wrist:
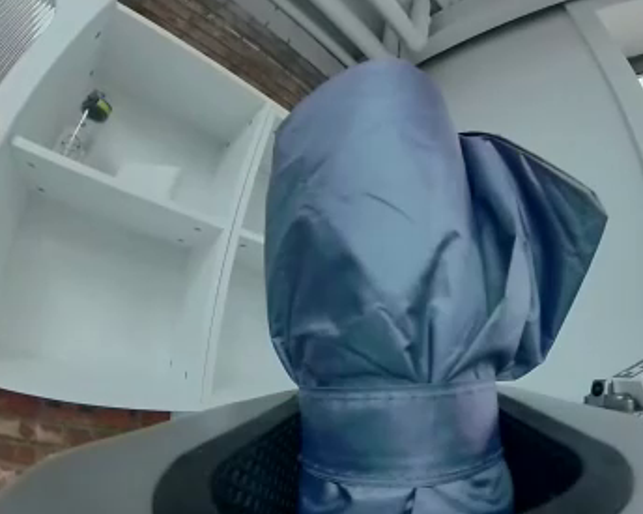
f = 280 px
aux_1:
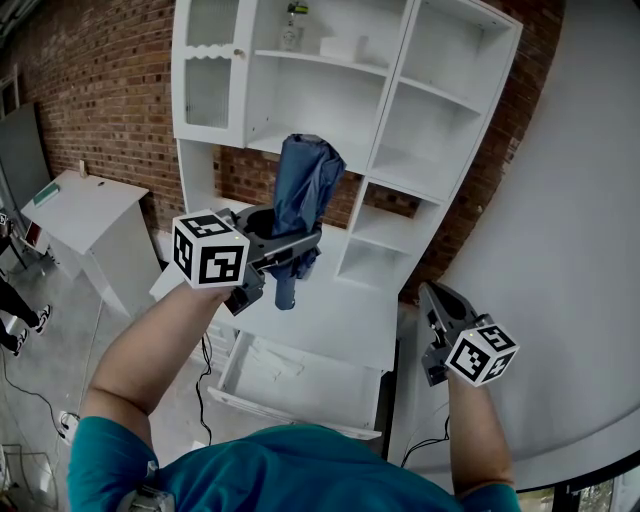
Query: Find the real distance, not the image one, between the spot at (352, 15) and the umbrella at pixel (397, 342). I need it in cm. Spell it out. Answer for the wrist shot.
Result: one hundred twenty-five centimetres
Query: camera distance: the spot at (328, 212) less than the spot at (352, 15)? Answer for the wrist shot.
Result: yes
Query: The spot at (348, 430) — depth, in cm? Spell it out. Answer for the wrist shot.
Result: eight centimetres
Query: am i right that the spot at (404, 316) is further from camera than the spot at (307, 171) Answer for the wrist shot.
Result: no
